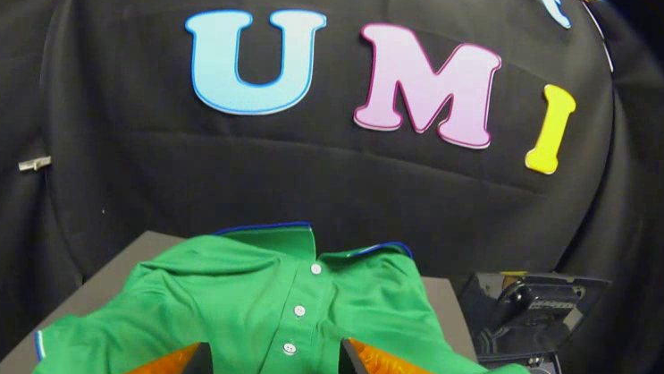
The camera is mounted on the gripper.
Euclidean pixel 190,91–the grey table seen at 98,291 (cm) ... 63.5
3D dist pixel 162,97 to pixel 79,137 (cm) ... 35.7
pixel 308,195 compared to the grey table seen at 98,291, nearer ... grey table seen at 98,291
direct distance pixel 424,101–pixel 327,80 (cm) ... 24.8
